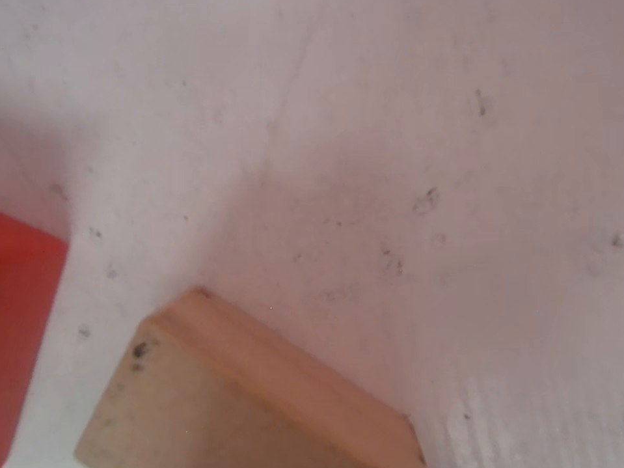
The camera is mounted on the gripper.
which one is more distant the plain wood block at (247, 452) or the point at (606, 150) The point at (606, 150)
Distance between the point at (606, 150) and the plain wood block at (247, 452) please
(Unit: millimeters) Roughly 94 millimetres
How much distance lies between the point at (479, 402) and the point at (36, 411), point to point, in millimeters? Roughly 107 millimetres
Camera distance of the point at (595, 304), in millimeters? Roughly 99 millimetres
